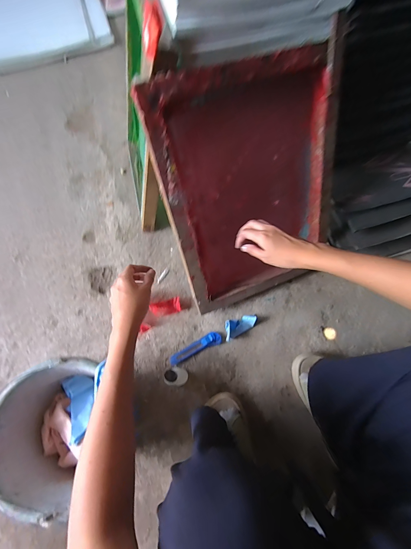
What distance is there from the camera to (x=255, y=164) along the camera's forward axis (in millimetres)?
516

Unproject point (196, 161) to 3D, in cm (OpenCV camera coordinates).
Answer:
(-1.7, -20.6, 47.1)

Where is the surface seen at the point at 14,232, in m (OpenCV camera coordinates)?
(-0.572, -0.125, 0.770)

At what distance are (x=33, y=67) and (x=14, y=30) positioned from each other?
11.84 inches

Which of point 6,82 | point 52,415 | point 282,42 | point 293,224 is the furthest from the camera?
point 6,82

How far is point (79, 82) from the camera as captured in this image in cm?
103.4

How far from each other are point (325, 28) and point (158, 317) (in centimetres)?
64.7

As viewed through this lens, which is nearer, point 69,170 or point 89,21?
point 69,170

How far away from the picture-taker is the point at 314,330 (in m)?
0.644

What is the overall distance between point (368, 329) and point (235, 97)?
1.982 feet

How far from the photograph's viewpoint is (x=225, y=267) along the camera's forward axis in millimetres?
614

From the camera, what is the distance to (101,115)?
0.958 meters

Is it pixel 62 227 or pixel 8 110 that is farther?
pixel 8 110

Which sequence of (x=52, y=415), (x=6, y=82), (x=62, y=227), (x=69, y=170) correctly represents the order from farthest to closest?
(x=6, y=82)
(x=69, y=170)
(x=62, y=227)
(x=52, y=415)

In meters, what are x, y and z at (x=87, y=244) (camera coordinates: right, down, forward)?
(-0.353, -0.090, 0.768)

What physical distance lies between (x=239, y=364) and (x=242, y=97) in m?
0.546

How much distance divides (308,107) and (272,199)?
179 millimetres

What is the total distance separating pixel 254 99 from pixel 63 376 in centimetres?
65.3

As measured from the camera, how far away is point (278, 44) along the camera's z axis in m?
0.435

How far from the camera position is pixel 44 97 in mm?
1009

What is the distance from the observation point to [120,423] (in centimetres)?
28.8

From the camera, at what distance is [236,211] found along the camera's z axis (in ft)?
1.846

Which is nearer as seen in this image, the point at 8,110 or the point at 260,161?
the point at 260,161
